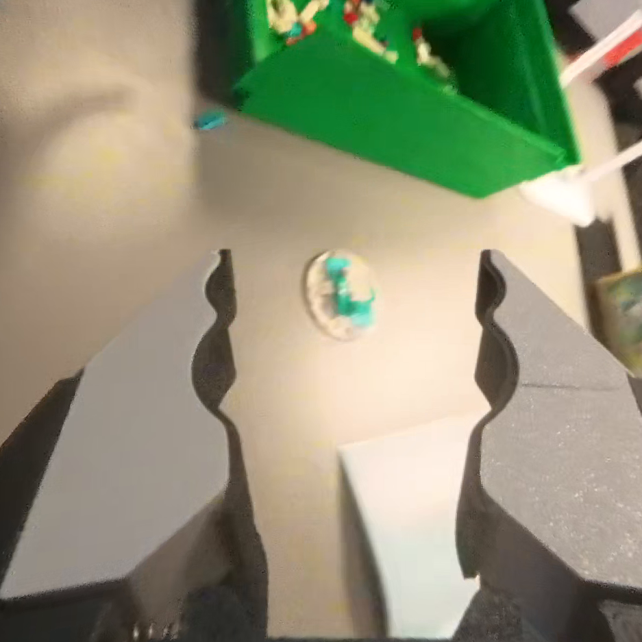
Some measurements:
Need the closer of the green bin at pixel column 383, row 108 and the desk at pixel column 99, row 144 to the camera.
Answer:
the desk
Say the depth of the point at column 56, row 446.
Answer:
0.083m
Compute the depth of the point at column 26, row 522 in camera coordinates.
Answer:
0.072m
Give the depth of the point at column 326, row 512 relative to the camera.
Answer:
0.326m
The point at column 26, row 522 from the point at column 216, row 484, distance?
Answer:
0.023m
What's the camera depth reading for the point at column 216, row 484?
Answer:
0.075m
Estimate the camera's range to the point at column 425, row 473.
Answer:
0.374m
